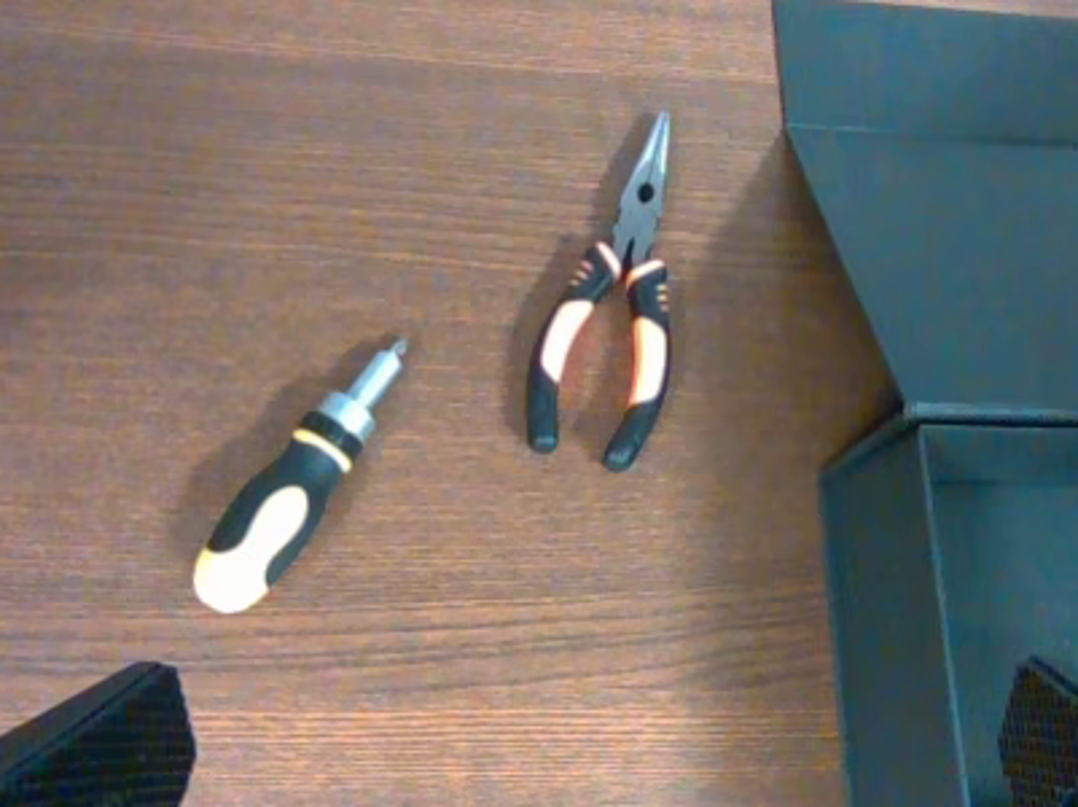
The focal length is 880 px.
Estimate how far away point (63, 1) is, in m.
0.39
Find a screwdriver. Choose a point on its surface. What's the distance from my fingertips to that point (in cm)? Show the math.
Where the fingertips would meet: at (591, 709), depth ≈ 9.5 cm
Screwdriver: at (267, 523), depth ≈ 29.7 cm
Ahead = object depth - fingertip depth = 29.7 - 9.5 = 20.2 cm
Right of the fingertips ≈ -11.3 cm
Down from the fingertips ≈ 0.8 cm
Distance = √(ahead² + right² + down²) = √(20.2² + (-11.3)² + 0.8²) = 23.2 cm
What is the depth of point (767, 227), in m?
0.39
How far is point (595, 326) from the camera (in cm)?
36.7
